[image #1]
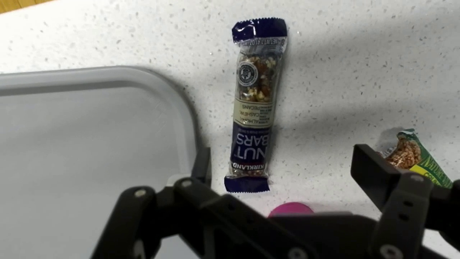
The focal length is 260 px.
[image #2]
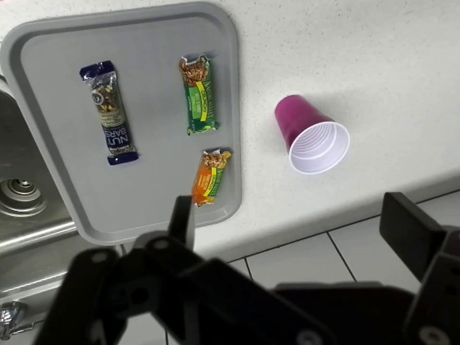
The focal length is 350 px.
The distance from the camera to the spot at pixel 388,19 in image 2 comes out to 21 in.
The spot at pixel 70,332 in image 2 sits 3 in from the camera.
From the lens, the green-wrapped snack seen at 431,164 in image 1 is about 10 in away.
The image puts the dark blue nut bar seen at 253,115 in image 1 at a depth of 9 in.
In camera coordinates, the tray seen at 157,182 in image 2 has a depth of 24 in.
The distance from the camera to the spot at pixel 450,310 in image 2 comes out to 3 in.
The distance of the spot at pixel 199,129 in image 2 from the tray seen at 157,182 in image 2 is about 5 in.
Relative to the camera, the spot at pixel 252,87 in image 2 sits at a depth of 22 in.
